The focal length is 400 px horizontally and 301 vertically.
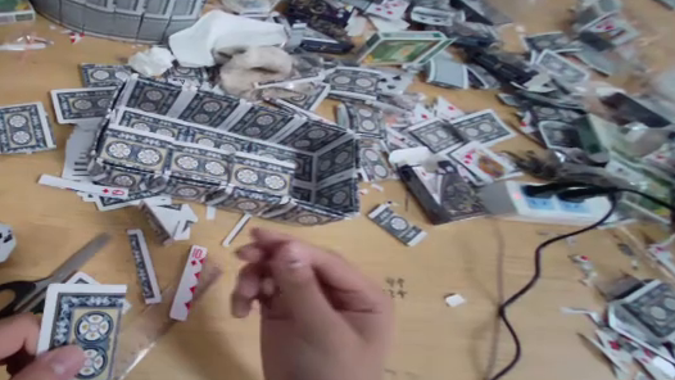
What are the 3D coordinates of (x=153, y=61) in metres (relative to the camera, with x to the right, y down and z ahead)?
(-0.183, -0.188, 0.407)

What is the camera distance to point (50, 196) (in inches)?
12.04

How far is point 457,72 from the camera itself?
712 mm

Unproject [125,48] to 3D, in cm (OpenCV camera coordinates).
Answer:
(-23.3, -23.0, 43.2)

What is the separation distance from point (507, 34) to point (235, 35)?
20.47 inches

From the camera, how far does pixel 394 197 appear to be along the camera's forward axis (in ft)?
1.772

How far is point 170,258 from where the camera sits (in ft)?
1.145

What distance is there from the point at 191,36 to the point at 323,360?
445 millimetres

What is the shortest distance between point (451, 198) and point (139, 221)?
35.2 cm

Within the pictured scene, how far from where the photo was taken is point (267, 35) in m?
0.501

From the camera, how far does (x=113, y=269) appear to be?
1.025 feet

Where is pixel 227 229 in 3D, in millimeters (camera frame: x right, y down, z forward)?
(-97, 53, 396)

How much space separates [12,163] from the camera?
0.294 metres

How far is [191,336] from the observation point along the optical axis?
330 millimetres

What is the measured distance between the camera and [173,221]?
36.6 cm
